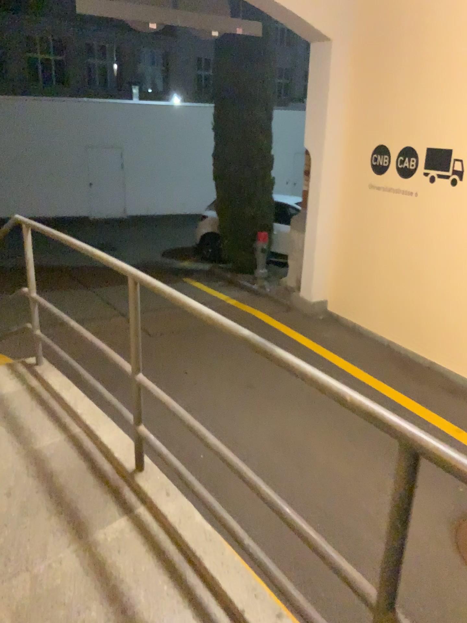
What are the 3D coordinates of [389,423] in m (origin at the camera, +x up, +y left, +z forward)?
(-0.24, -0.31, 1.03)

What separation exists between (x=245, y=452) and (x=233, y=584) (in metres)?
2.30

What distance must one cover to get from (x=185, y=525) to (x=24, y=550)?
0.59 m

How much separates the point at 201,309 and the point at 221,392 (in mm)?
3424

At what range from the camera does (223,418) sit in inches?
179

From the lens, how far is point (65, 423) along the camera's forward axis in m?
2.68

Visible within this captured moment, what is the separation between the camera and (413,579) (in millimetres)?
3023

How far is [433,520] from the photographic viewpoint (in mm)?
3486

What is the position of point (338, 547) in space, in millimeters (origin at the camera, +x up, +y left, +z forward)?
(-1413, -615, 3041)

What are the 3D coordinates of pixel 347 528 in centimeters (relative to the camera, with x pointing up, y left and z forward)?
(-138, -71, 323)

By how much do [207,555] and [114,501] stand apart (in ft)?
1.56

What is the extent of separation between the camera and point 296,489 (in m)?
3.63

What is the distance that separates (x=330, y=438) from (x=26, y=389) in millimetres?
2360

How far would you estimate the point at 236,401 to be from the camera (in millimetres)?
4762

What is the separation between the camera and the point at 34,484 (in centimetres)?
223

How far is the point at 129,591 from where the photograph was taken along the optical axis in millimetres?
1734

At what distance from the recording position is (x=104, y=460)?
94.4 inches
